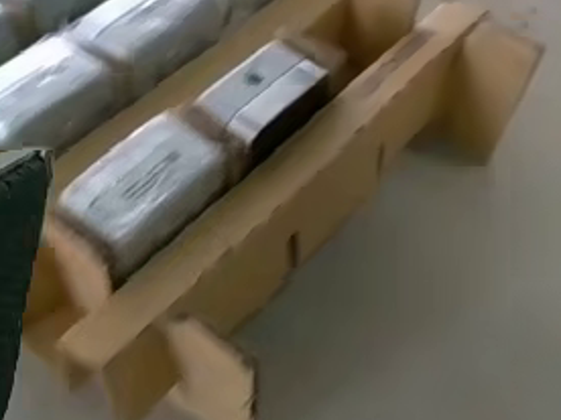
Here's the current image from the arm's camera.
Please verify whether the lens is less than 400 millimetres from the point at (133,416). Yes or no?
yes
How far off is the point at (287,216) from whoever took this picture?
about 21.7 centimetres
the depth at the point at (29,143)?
about 21.4 centimetres
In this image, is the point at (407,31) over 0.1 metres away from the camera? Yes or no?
yes
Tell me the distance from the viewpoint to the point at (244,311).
about 22.3 centimetres
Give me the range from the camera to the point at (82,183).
about 20.0 centimetres
